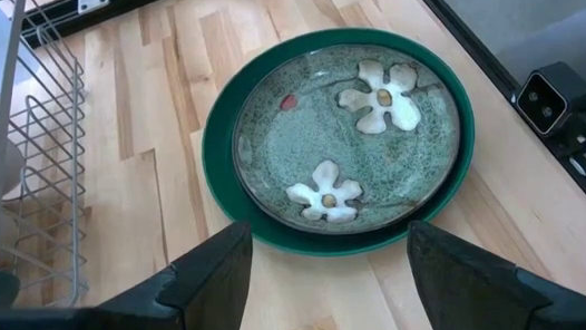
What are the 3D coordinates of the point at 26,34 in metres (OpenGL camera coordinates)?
(-0.379, 0.186, -0.517)

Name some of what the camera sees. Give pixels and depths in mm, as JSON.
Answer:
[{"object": "dark green dish", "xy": [222, 180], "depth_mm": 330}]

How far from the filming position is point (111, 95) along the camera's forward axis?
47.5cm

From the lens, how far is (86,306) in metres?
0.337

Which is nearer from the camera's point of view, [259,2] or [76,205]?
[76,205]

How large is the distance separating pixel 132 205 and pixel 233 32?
260 mm

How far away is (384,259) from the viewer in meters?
0.302

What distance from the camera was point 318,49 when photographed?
0.392 m

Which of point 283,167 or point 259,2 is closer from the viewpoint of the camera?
point 283,167

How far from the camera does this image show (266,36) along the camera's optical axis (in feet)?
1.540

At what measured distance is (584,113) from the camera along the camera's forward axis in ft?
0.934

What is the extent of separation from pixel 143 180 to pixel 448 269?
37.3cm

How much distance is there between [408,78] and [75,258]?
374 millimetres

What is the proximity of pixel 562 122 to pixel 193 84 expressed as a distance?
389 millimetres

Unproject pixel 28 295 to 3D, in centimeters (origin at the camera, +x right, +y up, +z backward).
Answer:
(-26.1, -12.9, -35.5)

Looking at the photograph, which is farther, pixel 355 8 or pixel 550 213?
pixel 355 8

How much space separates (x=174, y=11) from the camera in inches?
21.21

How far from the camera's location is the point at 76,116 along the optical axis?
45.6cm
